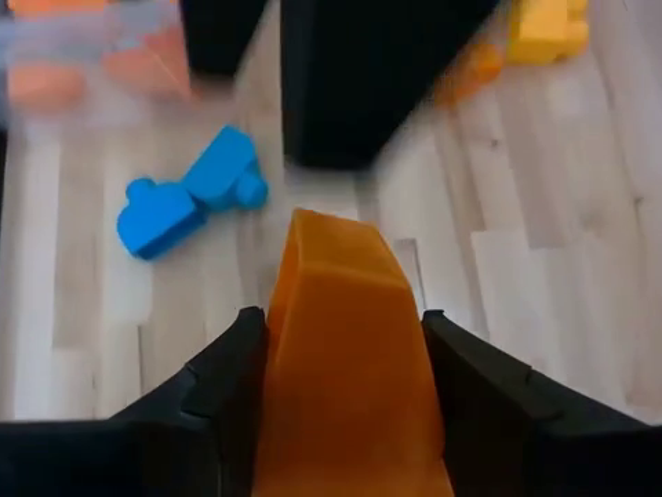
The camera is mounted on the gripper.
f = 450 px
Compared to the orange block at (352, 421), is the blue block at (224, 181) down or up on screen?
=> Up
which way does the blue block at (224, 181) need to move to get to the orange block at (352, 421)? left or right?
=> Right
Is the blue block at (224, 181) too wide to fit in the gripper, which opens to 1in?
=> Yes
